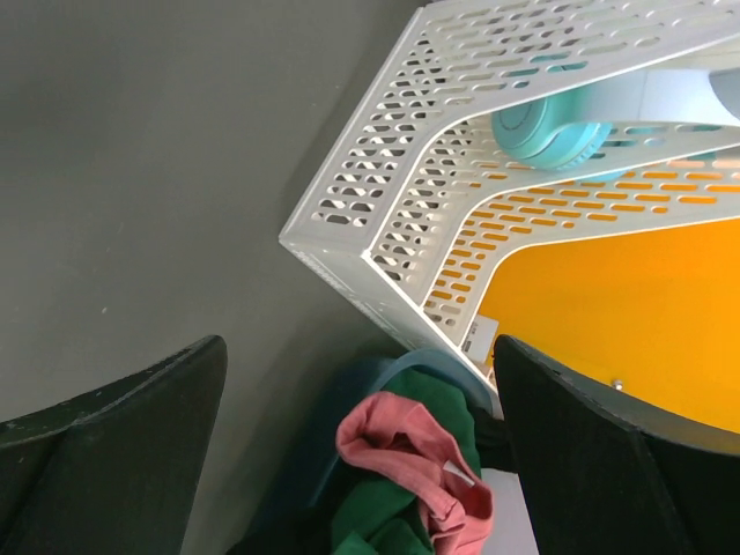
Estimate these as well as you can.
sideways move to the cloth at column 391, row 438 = 2.0 cm to the right.
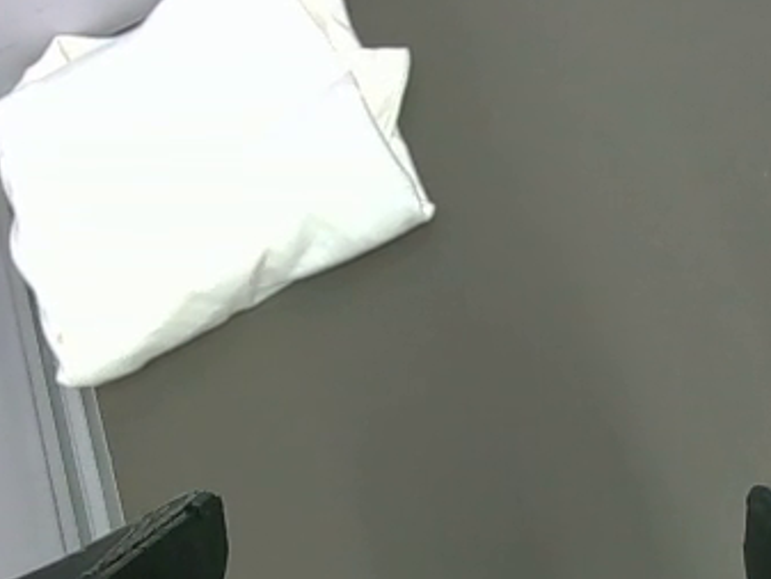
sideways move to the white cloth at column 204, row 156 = 15.4 cm to the left.
